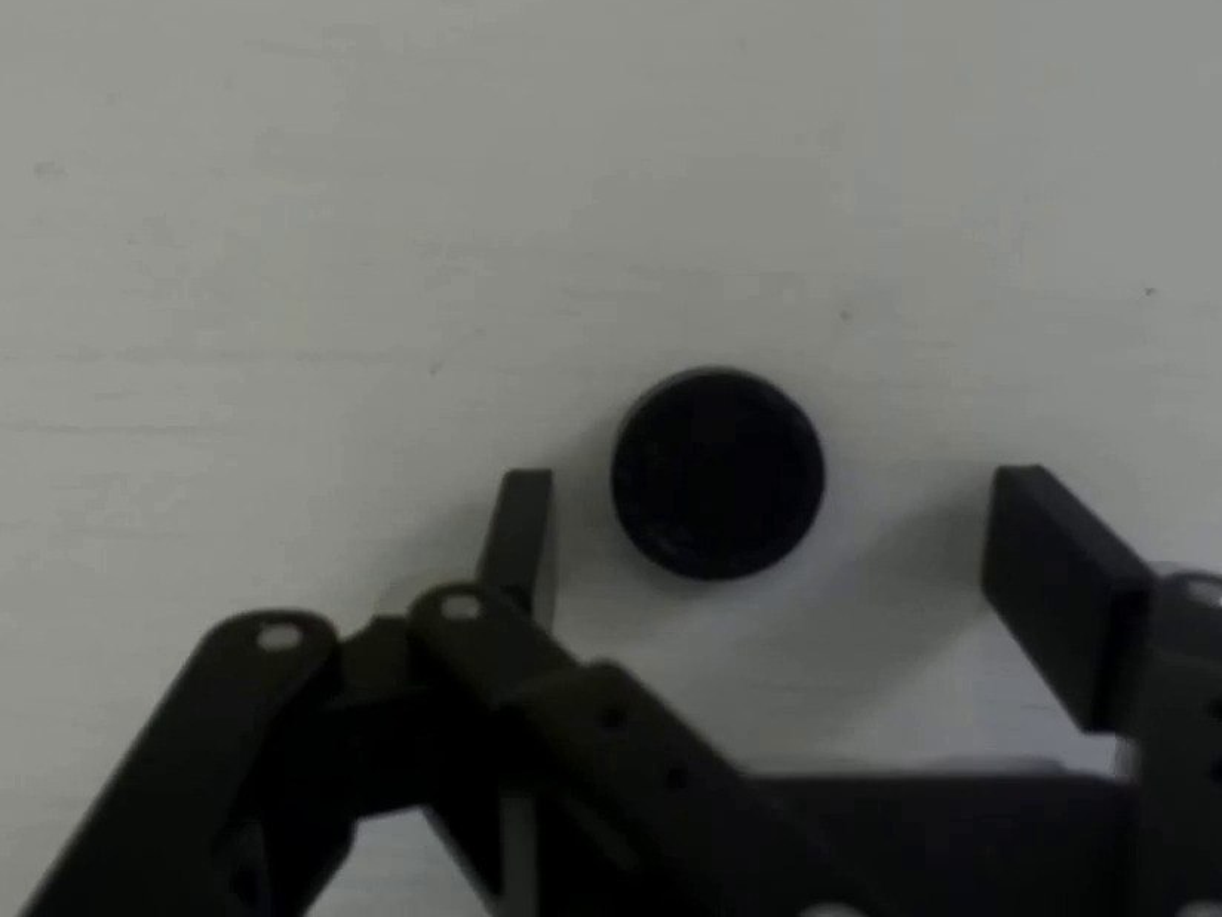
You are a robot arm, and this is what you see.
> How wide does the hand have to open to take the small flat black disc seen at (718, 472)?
I'd estimate 3.2 centimetres.
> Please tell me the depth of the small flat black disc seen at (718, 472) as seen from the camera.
Close to 16.2 centimetres.
